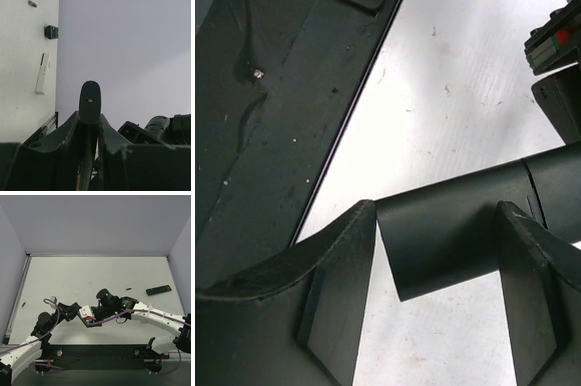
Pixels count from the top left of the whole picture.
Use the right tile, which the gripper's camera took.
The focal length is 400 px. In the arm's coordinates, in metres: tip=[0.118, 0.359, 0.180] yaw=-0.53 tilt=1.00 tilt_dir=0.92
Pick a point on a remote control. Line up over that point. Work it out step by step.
Remote control: at (453, 234)
Where the gripper would land: (434, 212)
Offset right in the image ≈ 0.008 m
Offset up in the image ≈ -0.007 m
Image right, in the arm's axes = (cos(yaw), sin(yaw)) = (cos(-0.53), sin(-0.53)) = (0.863, -0.506)
Image up, in the arm's axes = (-sin(yaw), cos(yaw)) = (0.506, 0.863)
Move = offset right · image right + offset up · image up = 0.008 · (0.863, -0.506) + (-0.007) · (0.506, 0.863) = (0.003, -0.010) m
Target = tip + move = (0.118, 0.359) + (0.003, -0.010) = (0.121, 0.349) m
Distance to move = √(0.003² + (-0.010)²) = 0.010 m
Lined up before the move (within 0.02 m)? 0.010 < 0.02, so yes
